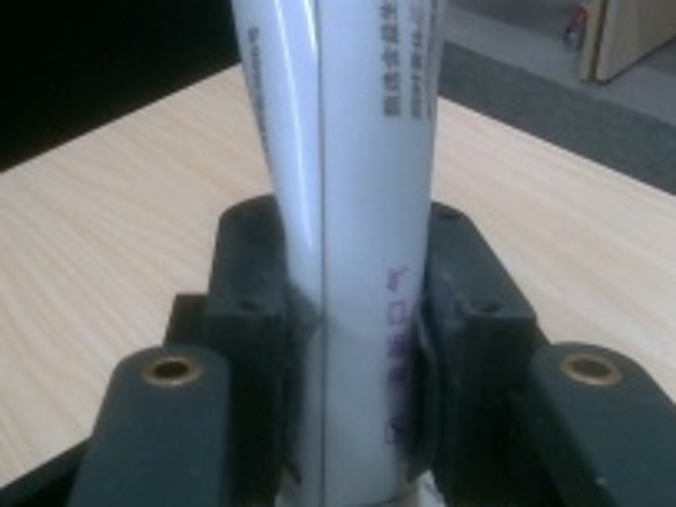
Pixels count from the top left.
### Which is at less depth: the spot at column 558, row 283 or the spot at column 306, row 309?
spot at column 306, row 309

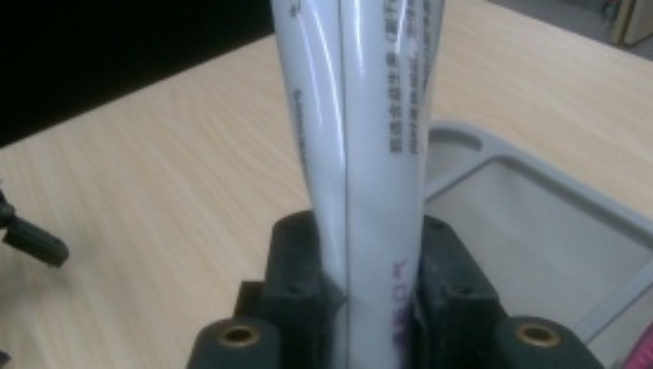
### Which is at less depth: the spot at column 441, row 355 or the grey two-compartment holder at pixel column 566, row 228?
spot at column 441, row 355

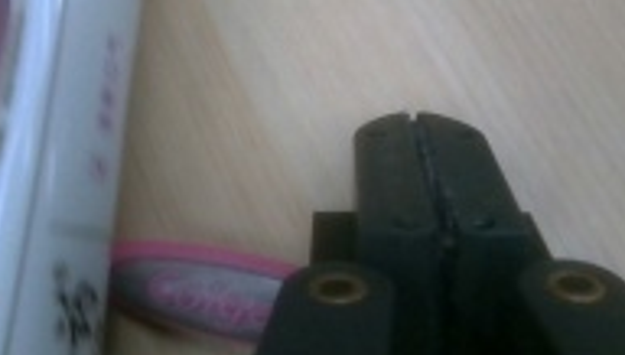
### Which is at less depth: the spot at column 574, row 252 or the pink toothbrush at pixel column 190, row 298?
pink toothbrush at pixel column 190, row 298

